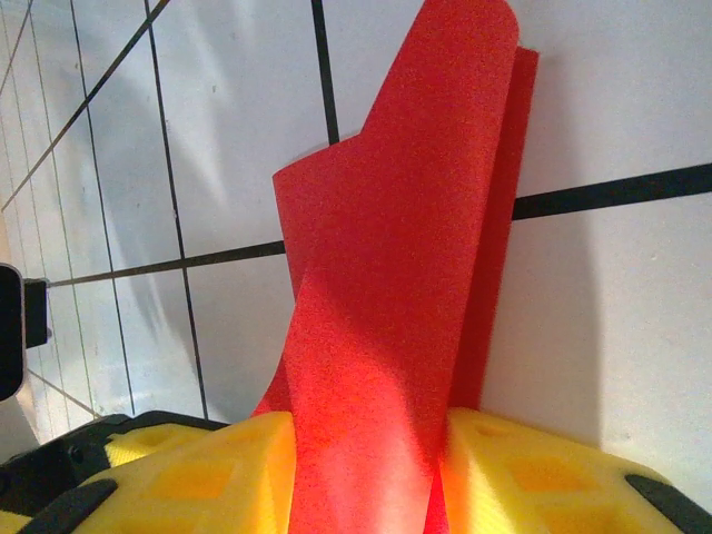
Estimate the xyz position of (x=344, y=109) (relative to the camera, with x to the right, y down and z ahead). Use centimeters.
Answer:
(-0.3, -3.9, 10.7)

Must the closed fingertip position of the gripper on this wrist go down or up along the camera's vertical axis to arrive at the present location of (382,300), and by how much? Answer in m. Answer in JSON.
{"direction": "up", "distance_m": 0.028}

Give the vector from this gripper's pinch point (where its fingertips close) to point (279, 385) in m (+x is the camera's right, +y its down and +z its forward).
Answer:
(-0.020, -0.008, 0.010)

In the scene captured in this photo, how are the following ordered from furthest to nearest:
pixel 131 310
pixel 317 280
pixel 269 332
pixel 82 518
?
pixel 131 310
pixel 269 332
pixel 317 280
pixel 82 518

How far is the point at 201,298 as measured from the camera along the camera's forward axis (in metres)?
0.17

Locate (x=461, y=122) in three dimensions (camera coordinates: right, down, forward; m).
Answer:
(0.019, -0.027, 0.079)

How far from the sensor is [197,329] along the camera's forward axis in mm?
181

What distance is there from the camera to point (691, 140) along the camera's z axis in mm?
61

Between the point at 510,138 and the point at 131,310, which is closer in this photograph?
the point at 510,138

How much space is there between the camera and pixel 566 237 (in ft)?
0.24

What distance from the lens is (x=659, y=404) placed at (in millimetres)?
67

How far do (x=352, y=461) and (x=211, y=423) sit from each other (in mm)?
72

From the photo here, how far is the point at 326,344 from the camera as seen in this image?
0.10 m

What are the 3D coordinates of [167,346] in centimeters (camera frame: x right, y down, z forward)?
(-8.9, 3.5, 20.8)

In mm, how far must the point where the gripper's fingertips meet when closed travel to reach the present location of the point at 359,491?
14

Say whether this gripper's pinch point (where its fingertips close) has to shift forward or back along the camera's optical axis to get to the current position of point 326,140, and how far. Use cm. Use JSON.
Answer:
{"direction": "forward", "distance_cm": 1.9}

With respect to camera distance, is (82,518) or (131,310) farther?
(131,310)

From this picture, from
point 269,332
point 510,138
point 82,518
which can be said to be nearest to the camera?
point 82,518

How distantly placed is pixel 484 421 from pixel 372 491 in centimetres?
3.1

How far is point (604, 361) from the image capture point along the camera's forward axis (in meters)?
0.07

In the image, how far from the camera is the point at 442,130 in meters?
0.08

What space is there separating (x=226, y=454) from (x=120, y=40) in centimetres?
20.9

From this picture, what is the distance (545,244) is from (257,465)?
0.199 feet

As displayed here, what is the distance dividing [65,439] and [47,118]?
281mm

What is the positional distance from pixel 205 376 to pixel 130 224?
0.10 meters

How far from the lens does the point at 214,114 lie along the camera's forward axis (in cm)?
15.0
